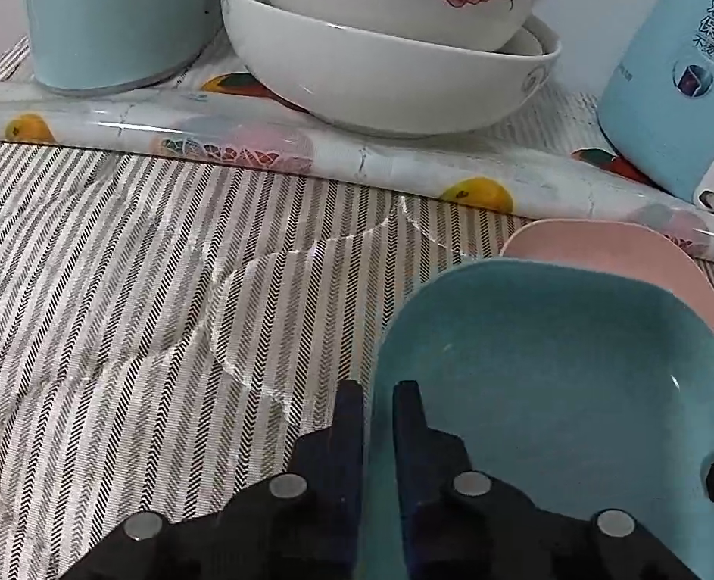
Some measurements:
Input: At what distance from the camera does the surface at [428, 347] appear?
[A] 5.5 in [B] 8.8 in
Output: A
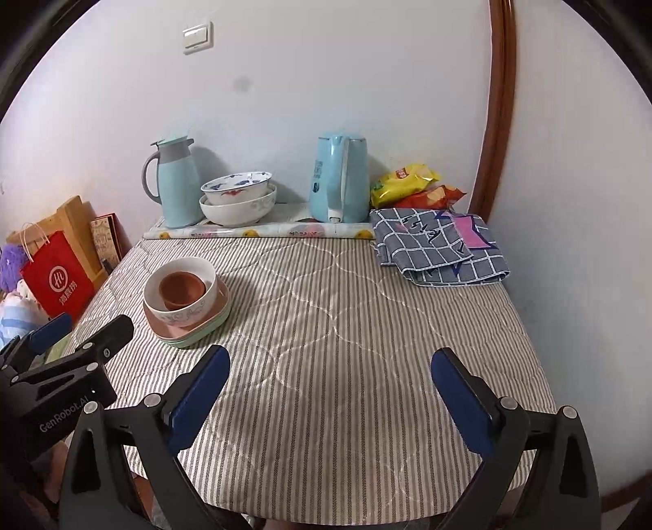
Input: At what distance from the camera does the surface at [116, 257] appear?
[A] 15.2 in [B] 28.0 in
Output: B
